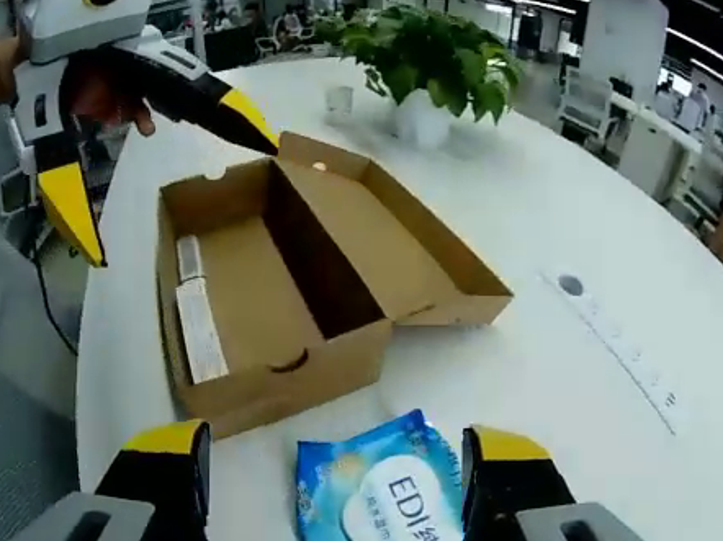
Input: Taking pixel <393, 314> as the reference, how far behind it is pixel <602, 152> in depth in cm?
Output: 229.6 centimetres.
Input: Taking the white round worktop at <612, 402> as the reference, how far behind it is the green potted plant at <424, 59> in depth in cm?
Output: 25.0 centimetres.
Input: Taking pixel <486, 105> as the reference, how far behind it is pixel <586, 82> in depth in cm?
Output: 171.2 centimetres.
Input: Taking pixel <525, 303> as the reference, how far behind it is pixel <255, 80> in depth in cm?
Output: 75.8 centimetres.
Input: Tell me the distance from the viewpoint to pixel <198, 157>. (in cm)
Output: 62.1 centimetres.
Input: Find the real distance, not the image one, between the white round worktop at <612, 402> and the green potted plant at <424, 59>. (in cm)
Output: 59.7 centimetres.
Input: I need the actual distance from pixel <525, 303> to pixel <255, 80>, not the on-screen one. (in cm)
Output: 123.2 centimetres.
Input: How far is pixel <393, 314> from pixel <602, 152> in cm?
Output: 341.8 centimetres.
